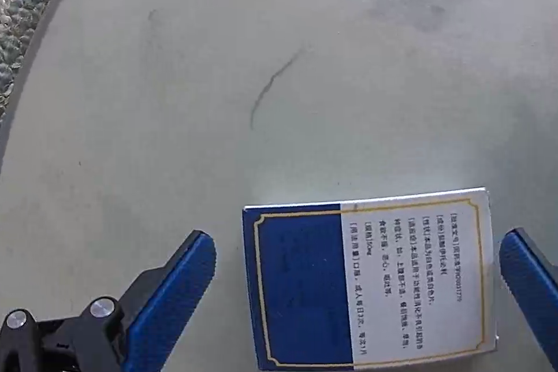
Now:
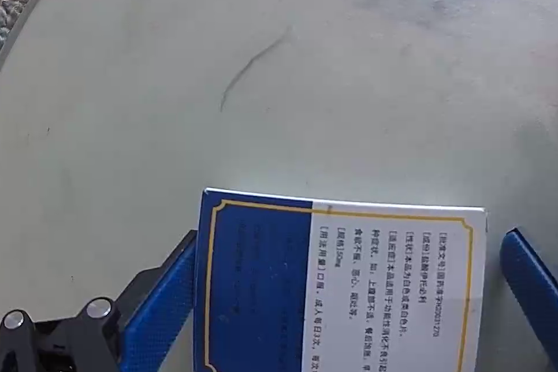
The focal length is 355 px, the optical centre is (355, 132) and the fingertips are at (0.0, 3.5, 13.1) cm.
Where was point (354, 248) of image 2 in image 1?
[381, 237]
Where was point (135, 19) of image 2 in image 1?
[149, 48]
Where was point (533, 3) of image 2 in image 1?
out of view
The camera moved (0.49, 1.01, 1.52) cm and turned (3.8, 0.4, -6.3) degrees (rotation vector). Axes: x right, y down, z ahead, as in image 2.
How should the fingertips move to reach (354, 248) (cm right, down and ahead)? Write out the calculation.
Match in image 1: (381, 237)
Lens distortion: small
Without the rotation = (381, 237) rotated by (-3.8, -0.4, 6.3) degrees = (366, 265)
Disparity in y = 265 - 248 = 17 px
Pixels from centre = 265 - 132 = 133 px
Depth = (focal length * move down - pixels from centre * move ahead) / disparity = (355 * 1.01 - 133 * 1.52) / 17 = (358.55 - 202.16) / 17 = 156.39 / 17 = 9.2 cm
Right of the camera = (x - centre x) * depth / focal length = (354 - 355) * 9.2 / 355 = 0.0 cm
Down from the camera = (y - centre y) * depth / focal length = (248 - 132) * 9.2 / 355 = 3.0 cm
Offset = (right, down, depth) - fingertips = (0.0, 3.0, 9.2) - (0.0, 3.5, 13.1) = (0.0, -0.5, -3.9) cm
Between the fingers? maybe
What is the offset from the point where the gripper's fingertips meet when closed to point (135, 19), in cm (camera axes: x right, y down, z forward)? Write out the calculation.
Match in image 1: (149, 48)
Lens distortion: too large to triangulate
Estimated depth: about 13.8 cm
Right of the camera: about -10.4 cm
Down from the camera: about -5.3 cm
Offset = (right, down, depth) - fingertips = (-10.4, -5.3, 13.8) - (0.0, 3.5, 13.1) = (-10.4, -8.8, 0.7) cm
Between the fingers? no
